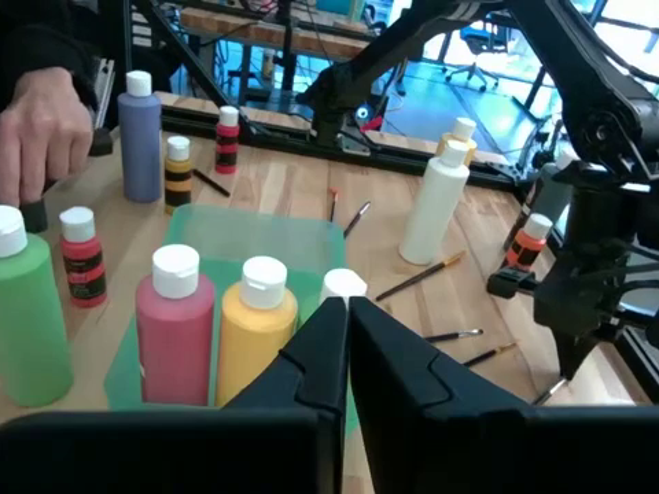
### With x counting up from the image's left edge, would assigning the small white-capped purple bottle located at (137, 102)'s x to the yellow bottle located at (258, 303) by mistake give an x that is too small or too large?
Too small

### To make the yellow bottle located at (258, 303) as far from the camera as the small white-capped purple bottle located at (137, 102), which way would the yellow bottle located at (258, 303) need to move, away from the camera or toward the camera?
Away from the camera

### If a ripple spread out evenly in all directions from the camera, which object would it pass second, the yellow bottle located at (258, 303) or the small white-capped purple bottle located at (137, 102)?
The small white-capped purple bottle

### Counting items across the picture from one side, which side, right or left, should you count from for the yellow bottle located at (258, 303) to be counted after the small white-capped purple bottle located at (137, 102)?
Left

